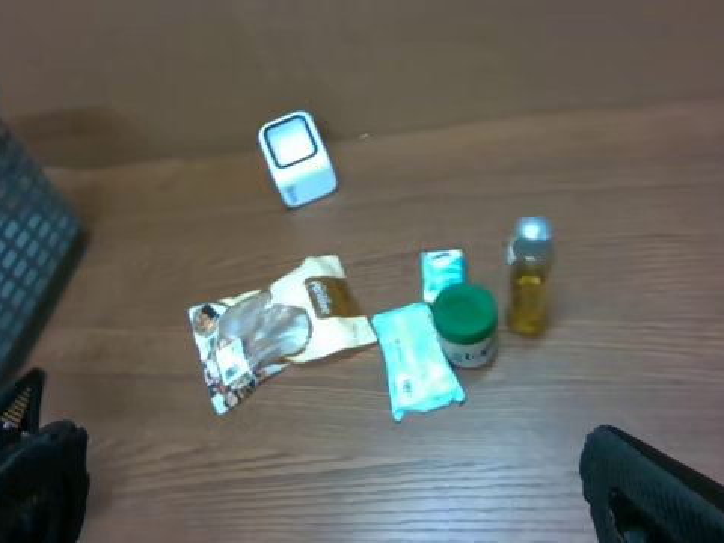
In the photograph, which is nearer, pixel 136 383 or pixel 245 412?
pixel 245 412

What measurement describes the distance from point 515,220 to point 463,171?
0.13m

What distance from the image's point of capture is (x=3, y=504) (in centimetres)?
7.0

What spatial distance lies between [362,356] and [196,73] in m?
0.54

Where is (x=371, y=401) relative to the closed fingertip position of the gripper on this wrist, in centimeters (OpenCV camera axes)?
(1.4, 11.7, 47.2)

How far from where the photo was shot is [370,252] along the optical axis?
695 millimetres

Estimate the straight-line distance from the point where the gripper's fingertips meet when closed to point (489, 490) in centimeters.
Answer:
44.9

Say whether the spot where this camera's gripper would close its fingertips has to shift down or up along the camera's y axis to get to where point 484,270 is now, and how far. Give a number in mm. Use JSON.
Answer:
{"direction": "up", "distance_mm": 35}

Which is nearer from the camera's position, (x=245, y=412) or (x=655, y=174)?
(x=245, y=412)

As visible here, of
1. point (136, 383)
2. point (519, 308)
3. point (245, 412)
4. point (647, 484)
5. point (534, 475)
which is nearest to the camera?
point (647, 484)

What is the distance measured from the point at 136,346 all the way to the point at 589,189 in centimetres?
67.1

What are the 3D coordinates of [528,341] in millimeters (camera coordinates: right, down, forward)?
(191, 80, 566)

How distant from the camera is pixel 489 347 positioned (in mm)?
530

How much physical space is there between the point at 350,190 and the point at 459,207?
0.18m

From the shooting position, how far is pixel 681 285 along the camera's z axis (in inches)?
22.16

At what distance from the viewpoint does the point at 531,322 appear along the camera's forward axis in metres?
0.55

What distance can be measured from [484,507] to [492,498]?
12 millimetres

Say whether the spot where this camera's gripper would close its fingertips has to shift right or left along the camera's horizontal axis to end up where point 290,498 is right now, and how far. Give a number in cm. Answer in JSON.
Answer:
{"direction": "left", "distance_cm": 7.5}

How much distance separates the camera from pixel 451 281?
60.4 centimetres

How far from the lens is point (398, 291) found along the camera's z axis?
0.65 meters

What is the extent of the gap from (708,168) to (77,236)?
0.95 metres

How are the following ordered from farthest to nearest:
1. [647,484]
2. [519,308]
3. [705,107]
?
[705,107]
[519,308]
[647,484]

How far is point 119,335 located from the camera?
0.71 m

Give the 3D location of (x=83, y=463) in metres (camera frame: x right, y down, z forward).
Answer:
(-0.054, 0.037, 0.092)

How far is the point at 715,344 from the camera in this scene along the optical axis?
51.7 cm

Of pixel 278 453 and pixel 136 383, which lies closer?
pixel 278 453

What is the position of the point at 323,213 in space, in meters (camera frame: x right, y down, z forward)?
(-0.060, -0.090, 0.761)
